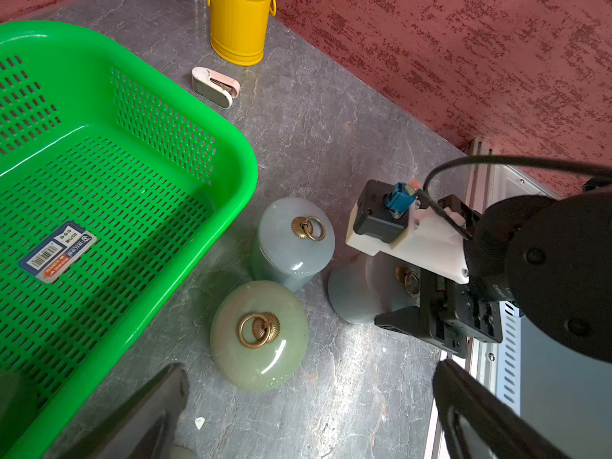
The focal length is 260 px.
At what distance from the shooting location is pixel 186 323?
27.4cm

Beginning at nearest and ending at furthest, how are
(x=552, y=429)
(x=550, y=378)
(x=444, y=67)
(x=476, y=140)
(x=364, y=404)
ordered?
(x=364, y=404) → (x=552, y=429) → (x=550, y=378) → (x=444, y=67) → (x=476, y=140)

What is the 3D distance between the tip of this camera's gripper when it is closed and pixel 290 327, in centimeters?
12.3

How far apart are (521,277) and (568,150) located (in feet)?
2.037

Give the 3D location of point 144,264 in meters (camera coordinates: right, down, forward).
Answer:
(-0.174, 0.035, 0.282)

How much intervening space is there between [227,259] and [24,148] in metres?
0.240

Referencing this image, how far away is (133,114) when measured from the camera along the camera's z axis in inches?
12.04

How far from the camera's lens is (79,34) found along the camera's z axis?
26.2 centimetres

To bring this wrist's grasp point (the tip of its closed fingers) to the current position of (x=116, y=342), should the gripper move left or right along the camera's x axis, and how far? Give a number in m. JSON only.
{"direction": "left", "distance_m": 0.126}

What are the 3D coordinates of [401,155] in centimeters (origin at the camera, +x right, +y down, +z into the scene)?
(18.1, -13.2, 48.7)

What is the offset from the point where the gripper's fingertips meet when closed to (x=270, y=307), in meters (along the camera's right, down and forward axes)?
(-0.032, 0.012, 0.122)

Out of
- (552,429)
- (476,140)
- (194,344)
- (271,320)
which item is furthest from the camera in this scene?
(476,140)

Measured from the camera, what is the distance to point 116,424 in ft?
0.219

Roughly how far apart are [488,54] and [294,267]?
539 mm

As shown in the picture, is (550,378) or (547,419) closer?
(547,419)

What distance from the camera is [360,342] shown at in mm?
319

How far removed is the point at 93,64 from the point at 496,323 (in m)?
0.452

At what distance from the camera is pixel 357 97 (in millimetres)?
516

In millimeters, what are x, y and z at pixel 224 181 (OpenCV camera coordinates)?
(-94, -52, 299)

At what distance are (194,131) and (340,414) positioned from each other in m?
0.329

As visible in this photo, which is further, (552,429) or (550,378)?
(550,378)

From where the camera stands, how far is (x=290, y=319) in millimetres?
218

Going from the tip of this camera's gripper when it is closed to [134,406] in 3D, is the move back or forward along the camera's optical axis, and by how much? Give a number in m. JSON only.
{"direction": "back", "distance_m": 0.023}

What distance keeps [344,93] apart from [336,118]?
70 millimetres

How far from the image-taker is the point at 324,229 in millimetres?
258

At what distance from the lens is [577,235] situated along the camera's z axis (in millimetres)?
101

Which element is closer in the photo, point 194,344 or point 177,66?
point 194,344
